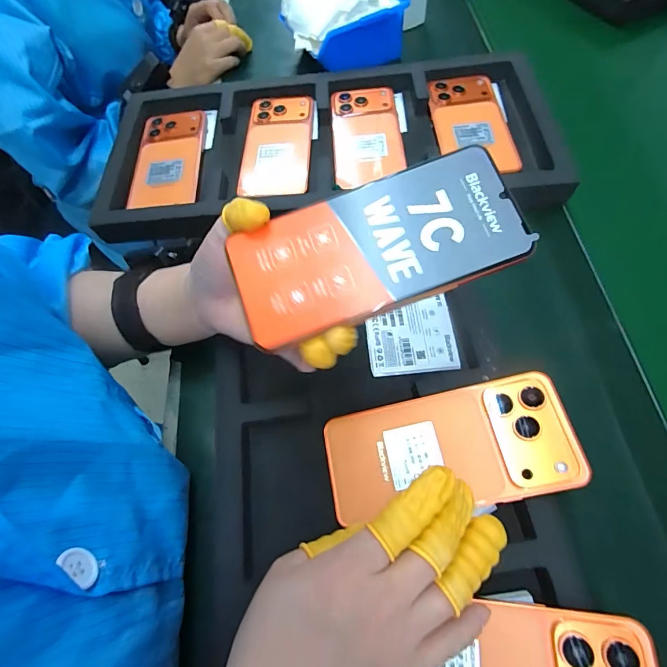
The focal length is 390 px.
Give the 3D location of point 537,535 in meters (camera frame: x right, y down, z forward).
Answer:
(0.125, 0.124, 0.238)

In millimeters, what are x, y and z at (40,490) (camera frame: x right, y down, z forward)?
(-140, 75, 184)

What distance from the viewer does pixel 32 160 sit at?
0.466 metres

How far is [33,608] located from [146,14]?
0.720 meters

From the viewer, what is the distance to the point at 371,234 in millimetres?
219

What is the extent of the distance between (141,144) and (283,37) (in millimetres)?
286

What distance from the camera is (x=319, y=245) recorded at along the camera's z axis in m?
0.220

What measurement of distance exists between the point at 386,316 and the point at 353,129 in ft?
0.844

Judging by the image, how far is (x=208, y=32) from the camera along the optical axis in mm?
517

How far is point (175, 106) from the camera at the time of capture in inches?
18.76

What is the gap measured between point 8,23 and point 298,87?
0.975 feet

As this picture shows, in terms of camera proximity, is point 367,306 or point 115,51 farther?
point 115,51

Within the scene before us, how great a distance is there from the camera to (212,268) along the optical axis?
0.254m

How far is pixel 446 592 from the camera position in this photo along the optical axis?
17.1 cm

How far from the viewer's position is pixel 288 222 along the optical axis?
22.4cm

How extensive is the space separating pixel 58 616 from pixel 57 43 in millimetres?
565

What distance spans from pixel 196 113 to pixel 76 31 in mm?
159

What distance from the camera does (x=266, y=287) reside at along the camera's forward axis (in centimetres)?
21.7

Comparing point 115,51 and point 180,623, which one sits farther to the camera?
point 115,51

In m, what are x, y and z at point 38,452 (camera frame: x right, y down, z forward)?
(-0.141, 0.057, 0.185)

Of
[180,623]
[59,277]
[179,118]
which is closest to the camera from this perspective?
[180,623]

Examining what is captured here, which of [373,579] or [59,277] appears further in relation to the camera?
[59,277]

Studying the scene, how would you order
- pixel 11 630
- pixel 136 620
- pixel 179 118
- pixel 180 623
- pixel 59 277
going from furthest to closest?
pixel 179 118 → pixel 59 277 → pixel 180 623 → pixel 136 620 → pixel 11 630
